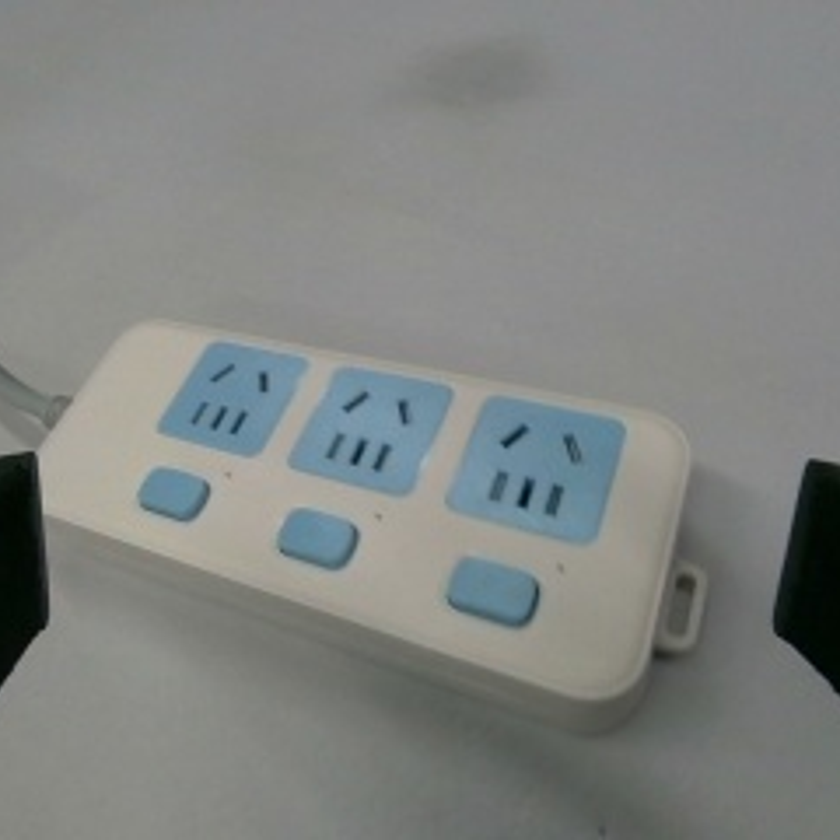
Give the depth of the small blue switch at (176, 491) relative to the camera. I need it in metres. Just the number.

0.194

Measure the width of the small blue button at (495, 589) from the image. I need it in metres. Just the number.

0.012

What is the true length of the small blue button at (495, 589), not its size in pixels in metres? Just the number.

0.018

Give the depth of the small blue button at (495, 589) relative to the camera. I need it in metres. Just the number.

0.161

